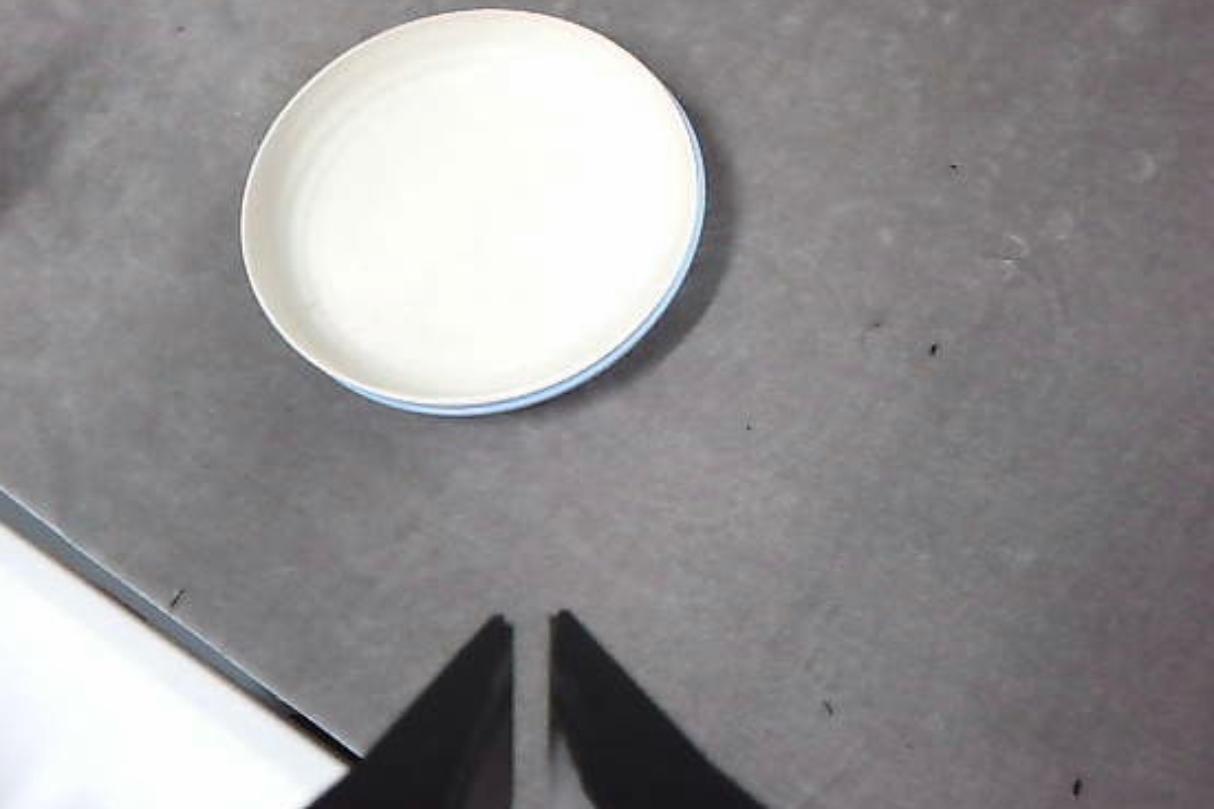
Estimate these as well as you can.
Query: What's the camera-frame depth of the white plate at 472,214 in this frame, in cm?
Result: about 46.0 centimeters
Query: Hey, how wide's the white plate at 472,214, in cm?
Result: about 19.8 centimeters
